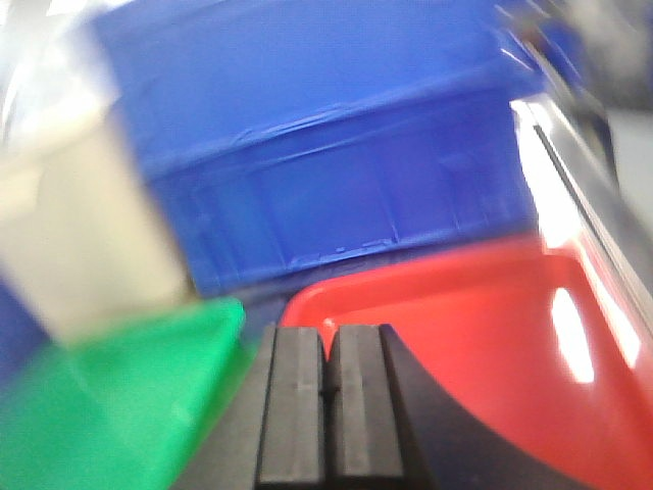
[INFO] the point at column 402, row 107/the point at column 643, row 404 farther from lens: the point at column 402, row 107
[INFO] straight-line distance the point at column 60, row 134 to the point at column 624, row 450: 575 millimetres
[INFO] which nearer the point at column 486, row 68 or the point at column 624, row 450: the point at column 624, row 450
